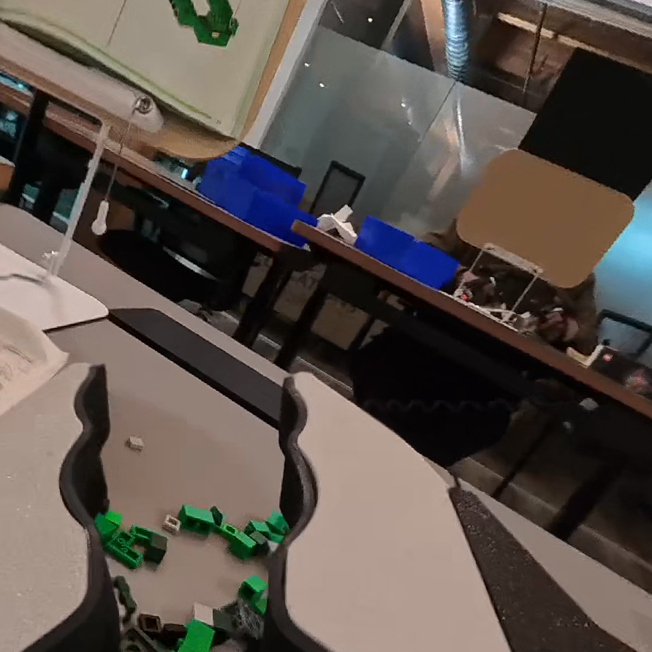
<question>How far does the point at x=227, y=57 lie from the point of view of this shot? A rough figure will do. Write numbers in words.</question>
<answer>Four hundred forty-eight millimetres</answer>
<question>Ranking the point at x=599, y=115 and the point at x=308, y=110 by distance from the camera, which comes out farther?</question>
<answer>The point at x=308, y=110</answer>
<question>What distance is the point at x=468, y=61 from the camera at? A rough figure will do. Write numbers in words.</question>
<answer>Four thousand twenty-six millimetres</answer>
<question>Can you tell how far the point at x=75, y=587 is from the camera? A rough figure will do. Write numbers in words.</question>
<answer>Sixty-five millimetres</answer>
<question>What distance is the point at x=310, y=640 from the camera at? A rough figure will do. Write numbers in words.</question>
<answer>Sixty-five millimetres</answer>
